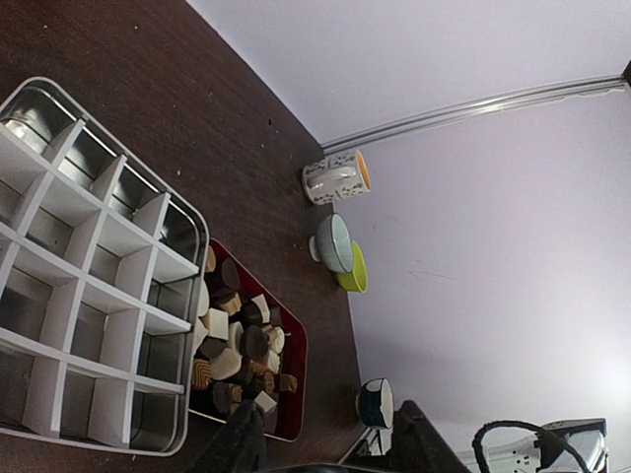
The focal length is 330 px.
**Question:** Say the depth of the point at (564,204). Roughly is fine.
**Answer:** 26 inches.

**Question:** I'm trying to tell which is farther from the camera, the point at (235,174) or the point at (502,437).
**Answer:** The point at (502,437).

**Question:** how much deeper in the frame is the point at (154,53) than the point at (67,212)
Roughly is fine.
**Answer:** 5 inches.

**Question:** what depth is the point at (525,147) at
Roughly is fine.
**Answer:** 29 inches.

